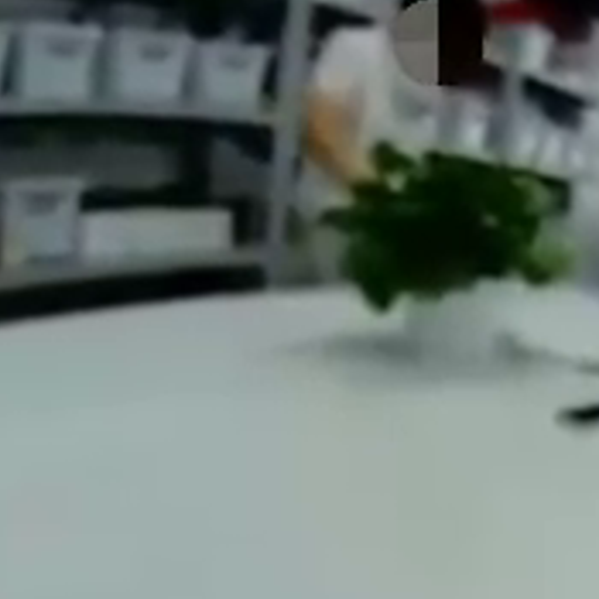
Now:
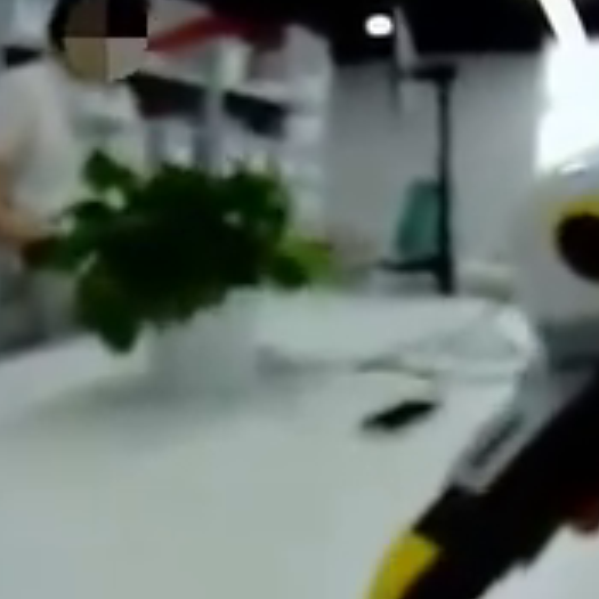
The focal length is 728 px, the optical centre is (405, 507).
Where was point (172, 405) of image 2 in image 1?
[413, 366]
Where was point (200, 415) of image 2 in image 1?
[433, 379]
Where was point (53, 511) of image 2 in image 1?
[295, 426]
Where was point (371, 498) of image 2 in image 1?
[541, 472]
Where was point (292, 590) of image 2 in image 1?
[452, 519]
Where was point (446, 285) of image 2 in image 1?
out of view
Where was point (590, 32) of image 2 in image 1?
out of view
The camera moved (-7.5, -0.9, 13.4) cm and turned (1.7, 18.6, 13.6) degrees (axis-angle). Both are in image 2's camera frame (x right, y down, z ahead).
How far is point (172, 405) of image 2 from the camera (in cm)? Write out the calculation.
Match in image 1: (413, 366)
Lens distortion: too large to triangulate
Depth by eye: about 81.0 cm
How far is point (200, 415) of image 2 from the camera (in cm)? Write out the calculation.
Match in image 1: (433, 379)
Lens distortion: too large to triangulate
Depth by eye: about 76.1 cm
